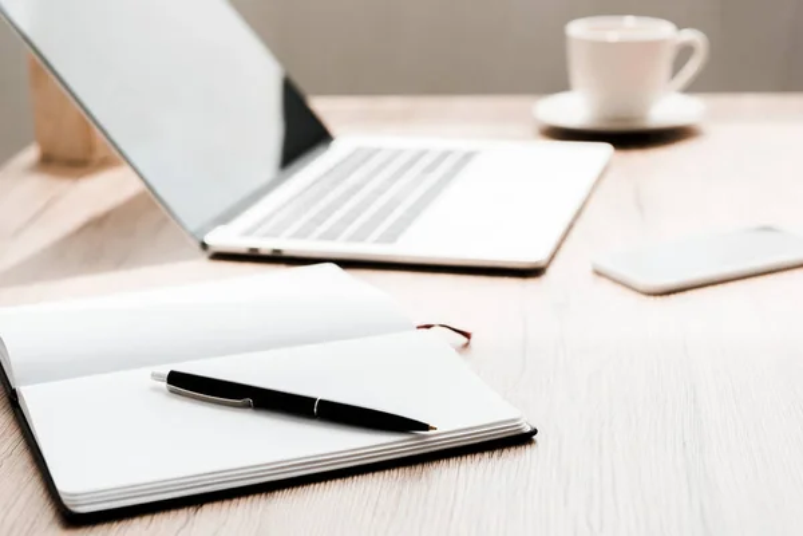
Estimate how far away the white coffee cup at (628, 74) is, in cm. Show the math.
Edges: (566, 52), (708, 52)
Physical span across the line of sight ≈ 11.7 cm
Apparent span = 708 − 566 = 142 px
Focal length ≈ 1710 px
Depth = focal length × physical span / apparent span = 1710 × 11.7 / 142 = 140.9 cm
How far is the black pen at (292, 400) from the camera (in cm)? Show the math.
Edges: (152, 379), (430, 431)
Physical span across the line of sight ≈ 14.3 cm
Apparent span = √((430 − 152)² + (431 − 379)²) = 283 px
Depth = focal length × physical span / apparent span = 1710 × 14.3 / 283 = 86.4 cm
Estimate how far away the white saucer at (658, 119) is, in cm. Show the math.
Edges: (532, 110), (705, 114)
Physical span across the line of sight ≈ 14.6 cm
Apparent span = √((705 − 532)² + (114 − 110)²) = 173 px
Depth = focal length × physical span / apparent span = 1710 × 14.6 / 173 = 144.3 cm
